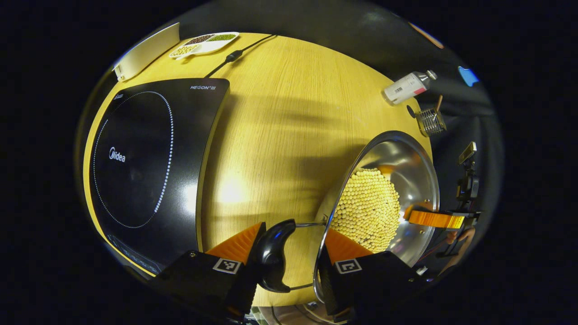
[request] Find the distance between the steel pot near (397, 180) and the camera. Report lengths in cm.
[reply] 20.2
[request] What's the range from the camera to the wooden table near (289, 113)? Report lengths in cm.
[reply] 20.1
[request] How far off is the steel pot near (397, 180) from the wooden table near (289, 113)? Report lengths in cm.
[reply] 22.5
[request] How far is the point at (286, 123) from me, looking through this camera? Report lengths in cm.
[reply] 19.7
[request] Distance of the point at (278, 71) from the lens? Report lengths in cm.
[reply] 21.0
